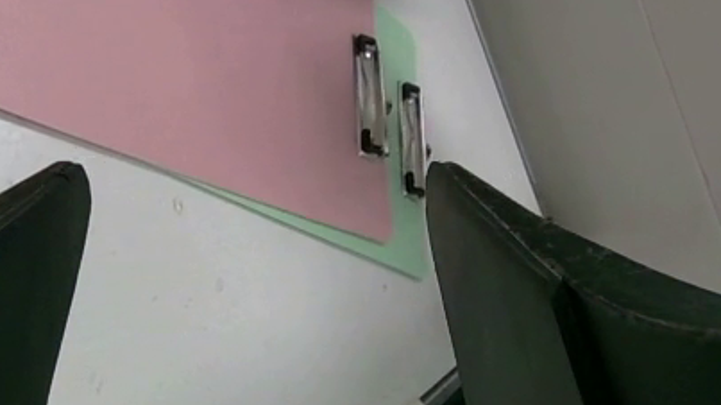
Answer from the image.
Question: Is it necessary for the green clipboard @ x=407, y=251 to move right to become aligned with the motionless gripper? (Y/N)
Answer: N

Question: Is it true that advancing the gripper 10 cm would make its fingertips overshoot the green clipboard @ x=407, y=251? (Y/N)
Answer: N

